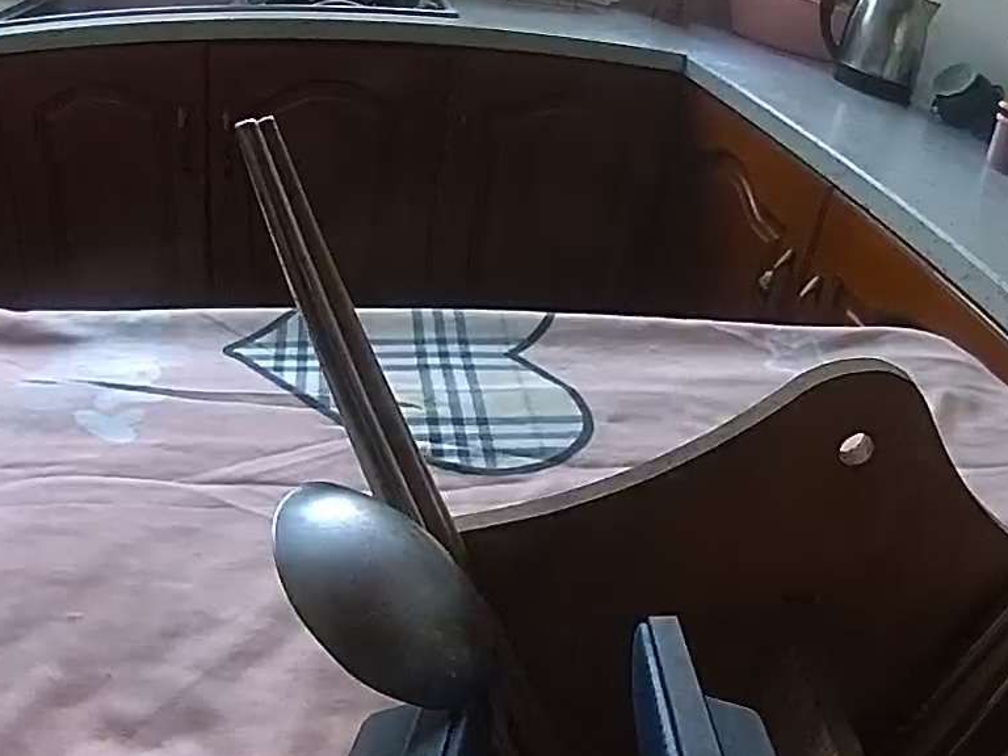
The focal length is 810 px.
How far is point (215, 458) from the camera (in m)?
0.346
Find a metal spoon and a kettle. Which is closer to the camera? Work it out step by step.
Metal spoon: at (381, 597), depth ≈ 9.6 cm
Kettle: at (880, 28), depth ≈ 117.2 cm
Depths: 9.6 < 117.2
Closer to the camera: metal spoon
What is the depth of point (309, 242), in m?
0.109
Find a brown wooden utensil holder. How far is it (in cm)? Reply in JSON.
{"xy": [763, 545], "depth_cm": 14.6}
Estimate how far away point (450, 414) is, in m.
0.400
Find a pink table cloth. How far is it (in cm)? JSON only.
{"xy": [67, 571], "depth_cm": 27.7}
